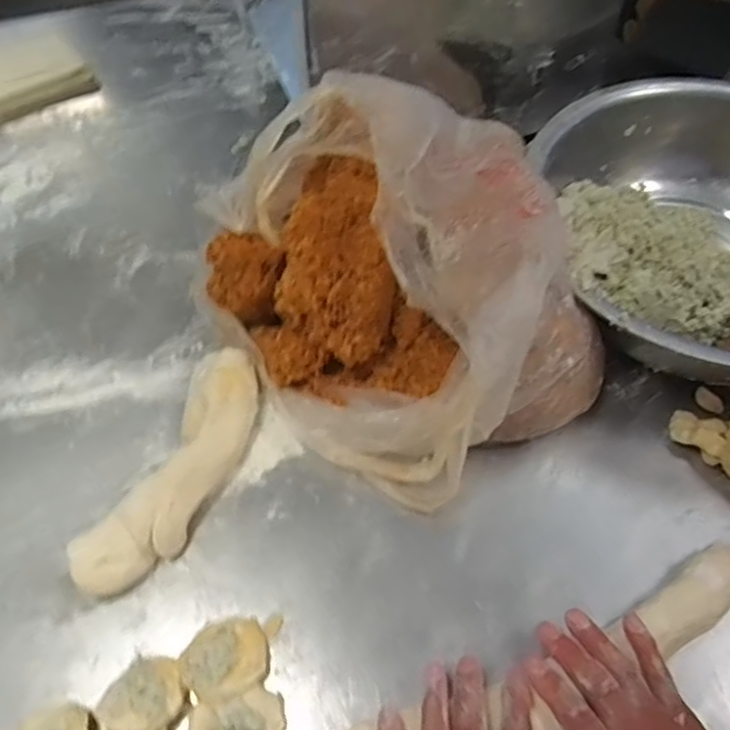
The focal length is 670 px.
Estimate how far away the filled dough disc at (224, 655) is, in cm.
50.1
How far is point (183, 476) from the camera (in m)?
0.544
